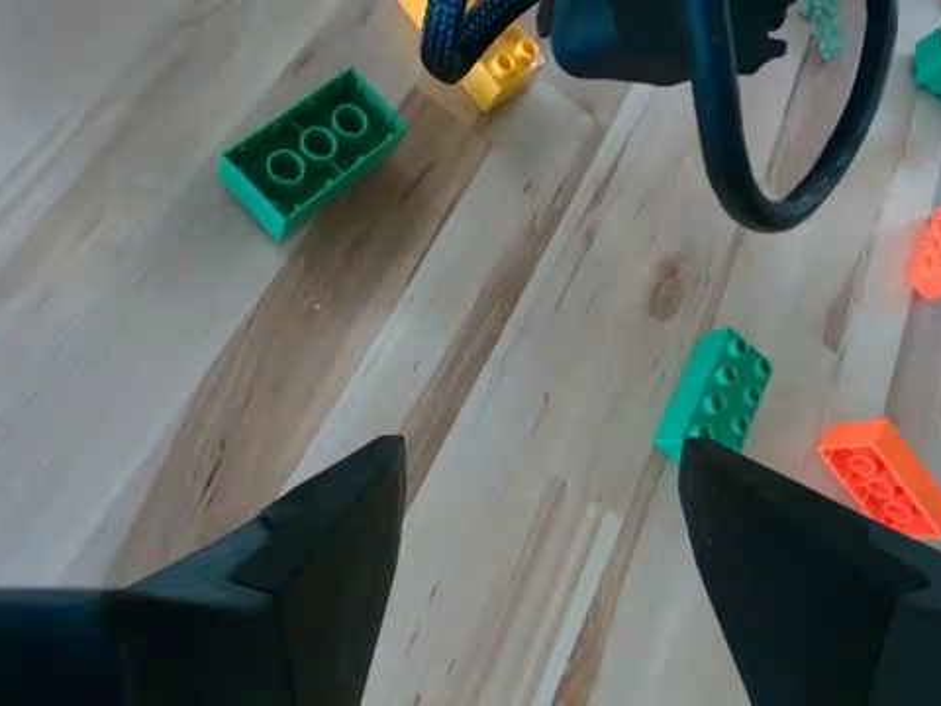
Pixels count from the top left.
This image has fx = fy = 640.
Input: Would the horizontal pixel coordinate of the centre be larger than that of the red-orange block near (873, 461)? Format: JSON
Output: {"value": "no"}
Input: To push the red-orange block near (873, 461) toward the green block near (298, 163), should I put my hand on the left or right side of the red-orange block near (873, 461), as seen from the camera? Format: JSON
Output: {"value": "right"}
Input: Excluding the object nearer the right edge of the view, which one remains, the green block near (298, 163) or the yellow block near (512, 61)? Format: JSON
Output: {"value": "the green block"}
